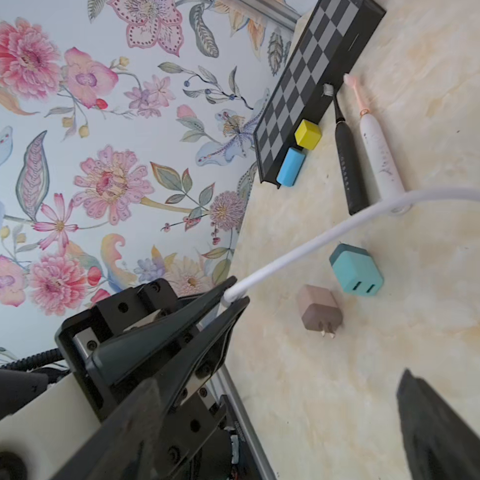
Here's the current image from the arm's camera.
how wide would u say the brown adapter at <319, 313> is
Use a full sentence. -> To fit around the brown adapter at <319, 313>, the fingers should spread 5.2 cm.
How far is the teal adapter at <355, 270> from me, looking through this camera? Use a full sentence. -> Along the camera's viewing axis, the teal adapter at <355, 270> is 32.5 cm out.
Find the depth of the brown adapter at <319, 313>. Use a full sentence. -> Seen from the camera, the brown adapter at <319, 313> lies at a depth of 36.6 cm.
